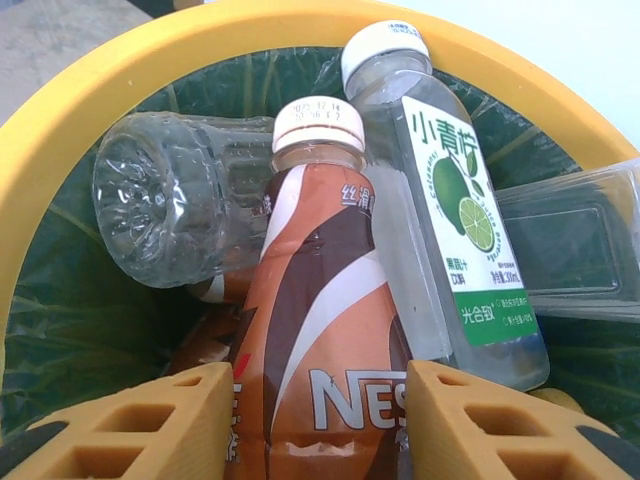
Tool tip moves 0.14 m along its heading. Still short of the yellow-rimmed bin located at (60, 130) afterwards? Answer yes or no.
no
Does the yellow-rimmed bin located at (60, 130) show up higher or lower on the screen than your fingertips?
In the picture, the yellow-rimmed bin located at (60, 130) appears higher than the fingertips.
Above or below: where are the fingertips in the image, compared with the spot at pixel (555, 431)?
The fingertips appear above the spot at pixel (555, 431) in the image.
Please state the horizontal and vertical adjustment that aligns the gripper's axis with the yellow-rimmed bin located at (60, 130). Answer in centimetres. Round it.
The in-plane displacement from the gripper axis to the yellow-rimmed bin located at (60, 130) amounts to 8 cm to the left and 5 cm up.
